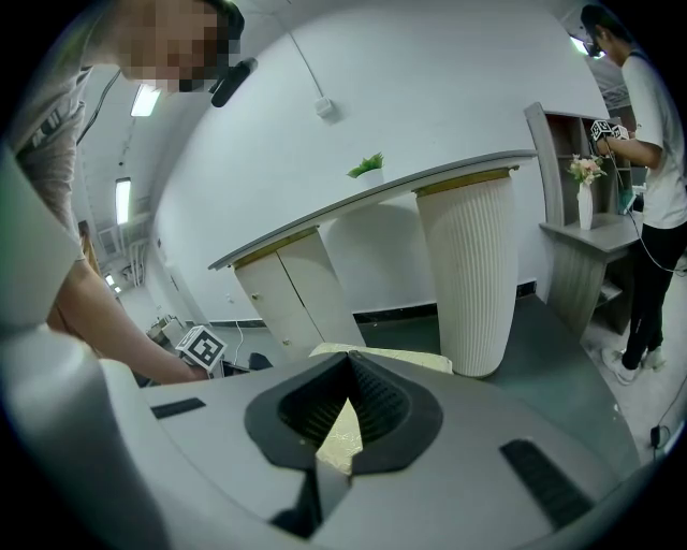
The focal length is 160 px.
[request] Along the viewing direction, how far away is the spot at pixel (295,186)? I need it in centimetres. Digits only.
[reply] 88.4
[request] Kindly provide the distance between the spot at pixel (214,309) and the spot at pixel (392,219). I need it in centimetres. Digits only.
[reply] 256.2
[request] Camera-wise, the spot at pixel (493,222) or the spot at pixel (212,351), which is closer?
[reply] spot at pixel (212,351)
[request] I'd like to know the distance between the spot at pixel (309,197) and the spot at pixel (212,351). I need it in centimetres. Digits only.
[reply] 88.6
